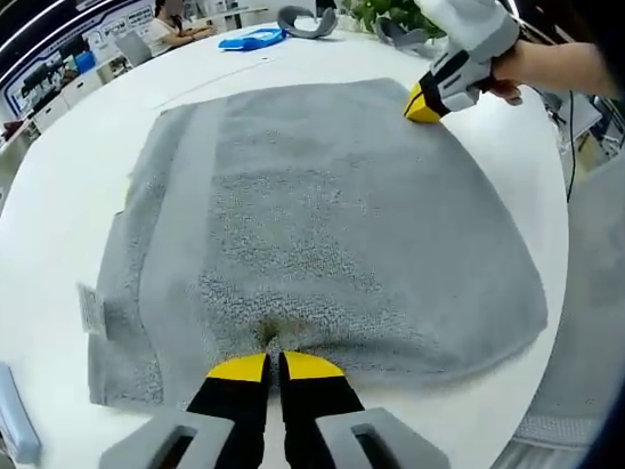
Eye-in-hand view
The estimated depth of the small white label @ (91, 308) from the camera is 10.5 centimetres.
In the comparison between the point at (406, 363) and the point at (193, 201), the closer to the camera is the point at (406, 363).
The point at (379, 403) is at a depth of 10.5 centimetres.
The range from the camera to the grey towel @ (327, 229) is 15.0 centimetres.
